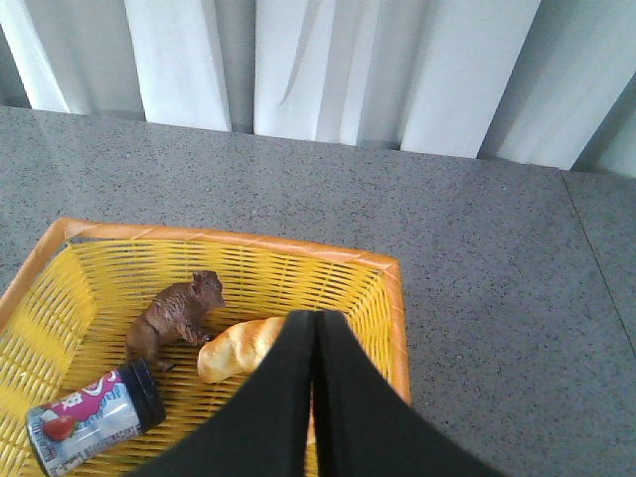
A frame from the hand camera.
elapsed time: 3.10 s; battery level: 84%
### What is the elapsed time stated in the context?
3.10 s

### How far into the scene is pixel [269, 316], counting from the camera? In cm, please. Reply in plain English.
About 43.0 cm from the camera.

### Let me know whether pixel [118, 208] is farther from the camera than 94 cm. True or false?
false

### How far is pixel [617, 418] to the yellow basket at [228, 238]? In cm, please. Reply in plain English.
Roughly 36.0 cm.

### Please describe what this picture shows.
A dark gripper extends over a yellow basket holding a brown animal-shaped figure, a twisted bread-like item and a cylindrical container, on a dark grey speckled surface with white curtain-like panels behind it.

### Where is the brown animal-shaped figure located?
In the basket

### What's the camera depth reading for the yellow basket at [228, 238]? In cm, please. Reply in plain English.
Roughly 40.9 cm from the viewpoint.

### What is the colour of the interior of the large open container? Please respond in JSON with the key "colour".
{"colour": "yellow"}

